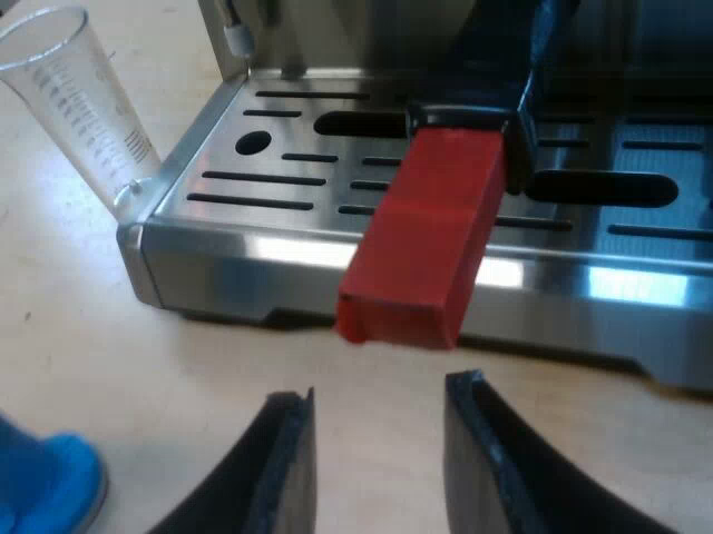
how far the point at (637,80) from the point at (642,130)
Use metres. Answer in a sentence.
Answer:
The direct distance between the point at (637,80) and the point at (642,130) works out to 0.034m.
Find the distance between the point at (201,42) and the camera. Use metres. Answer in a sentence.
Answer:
The camera is separated from the point at (201,42) by 0.541m.
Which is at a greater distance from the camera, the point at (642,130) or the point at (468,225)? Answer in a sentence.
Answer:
Between the point at (642,130) and the point at (468,225), the more distant from the lens is the point at (642,130).
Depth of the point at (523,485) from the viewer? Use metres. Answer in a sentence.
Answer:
The camera sees the point at (523,485) at a depth of 0.078m.
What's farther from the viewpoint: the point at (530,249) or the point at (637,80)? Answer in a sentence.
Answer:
In this photo, of the point at (530,249) and the point at (637,80), the more distant one is the point at (637,80).
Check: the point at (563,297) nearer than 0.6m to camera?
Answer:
Yep
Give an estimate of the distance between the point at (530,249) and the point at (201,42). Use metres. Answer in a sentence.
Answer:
The Euclidean distance from the point at (530,249) to the point at (201,42) measures 0.388m.
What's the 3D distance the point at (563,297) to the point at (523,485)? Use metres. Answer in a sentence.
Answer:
Measured point to point, the point at (563,297) and the point at (523,485) are 0.177m apart.
